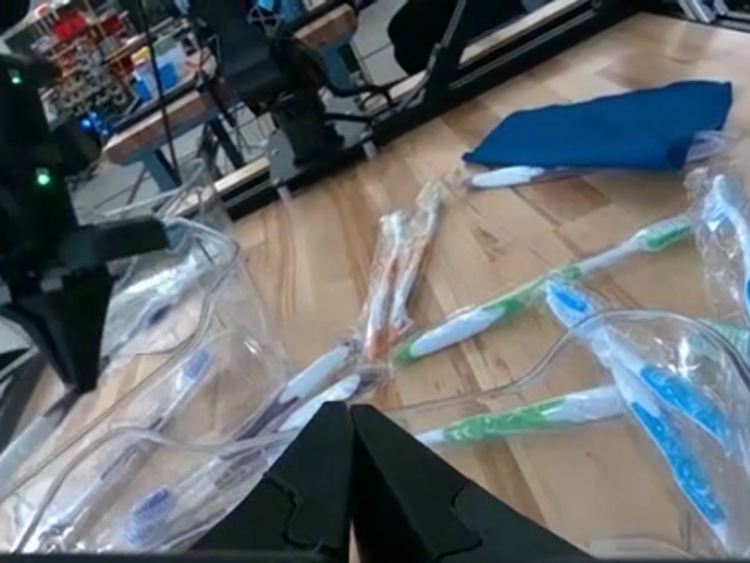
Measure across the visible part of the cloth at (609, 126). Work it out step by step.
Physical size ~ 19.2 cm
Opposite edges: (497, 126), (723, 126)
Size in the image = 723 - 497 = 226 px
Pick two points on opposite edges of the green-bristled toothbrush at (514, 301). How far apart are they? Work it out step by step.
Physical size ~ 19.1 cm
Opposite edges: (395, 356), (690, 222)
Size in the image = sqrt((690 - 395)**2 + (356 - 222)**2) = 324 px
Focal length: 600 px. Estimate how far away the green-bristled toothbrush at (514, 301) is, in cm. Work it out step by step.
Distance = focal length * physical size / size in the image = 600 * 19.1 / 324 = 35.4 cm
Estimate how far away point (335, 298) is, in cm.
48.4
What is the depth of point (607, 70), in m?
0.563
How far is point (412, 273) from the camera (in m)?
0.443
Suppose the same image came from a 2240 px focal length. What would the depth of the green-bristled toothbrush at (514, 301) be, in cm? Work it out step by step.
Distance = focal length * physical size / size in the image = 2240 * 19.1 / 324 = 132.0 cm
